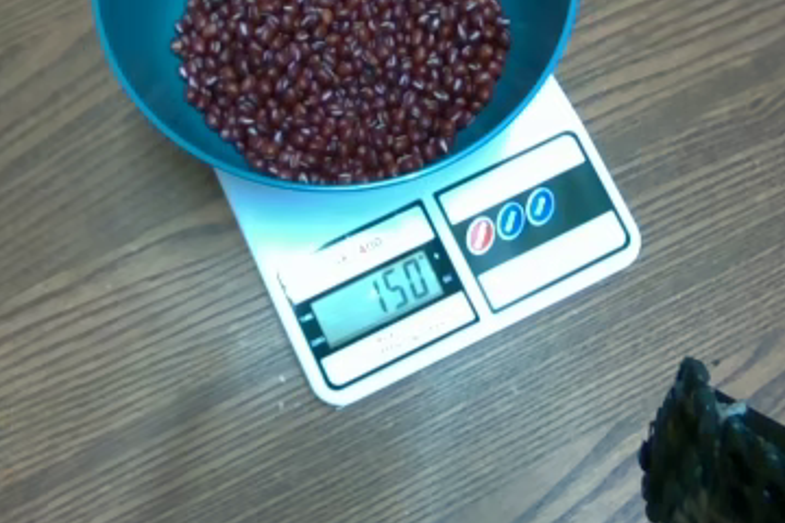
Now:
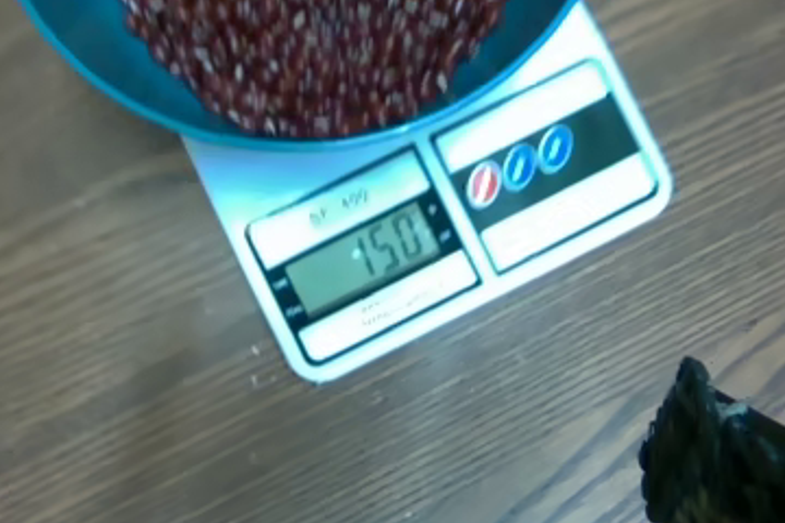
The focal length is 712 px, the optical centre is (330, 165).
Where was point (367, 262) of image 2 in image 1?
[381, 300]
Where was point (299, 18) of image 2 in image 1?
[327, 94]
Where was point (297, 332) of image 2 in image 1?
[320, 360]
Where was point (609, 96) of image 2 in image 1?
[586, 162]
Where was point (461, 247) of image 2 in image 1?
[461, 289]
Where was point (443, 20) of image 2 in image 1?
[444, 97]
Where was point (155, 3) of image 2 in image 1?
[210, 80]
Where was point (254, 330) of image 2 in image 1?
[282, 360]
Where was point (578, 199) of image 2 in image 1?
[561, 249]
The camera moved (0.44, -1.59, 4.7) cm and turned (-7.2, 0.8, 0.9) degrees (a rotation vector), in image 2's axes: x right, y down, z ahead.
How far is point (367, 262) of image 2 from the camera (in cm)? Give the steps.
In image 1: (381, 300)
Lens distortion: small
Without the rotation = (381, 300) rotated by (7.2, -0.8, -0.9) degrees = (372, 208)
Parallax in y = 208 - 262 = -54 px
Pixels from centre = 208 - 165 = 43 px
Depth = (focal length * move down - pixels from centre * move ahead) / parallax = (712 * (-1.59) - 43 * 4.7) / (-54) = (-1132.08 - 202.1) / (-54) = -1334.18 / (-54) = 24.7 cm
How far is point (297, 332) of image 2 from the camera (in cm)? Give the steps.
In image 1: (320, 360)
Lens distortion: small
Without the rotation = (320, 360) rotated by (7.2, -0.8, -0.9) degrees = (313, 267)
Parallax in y = 267 - 332 = -65 px
Pixels from centre = 267 - 165 = 102 px
Depth = (focal length * move down - pixels from centre * move ahead) / parallax = (712 * (-1.59) - 102 * 4.7) / (-65) = (-1132.08 - 479.4) / (-65) = -1611.48 / (-65) = 24.8 cm
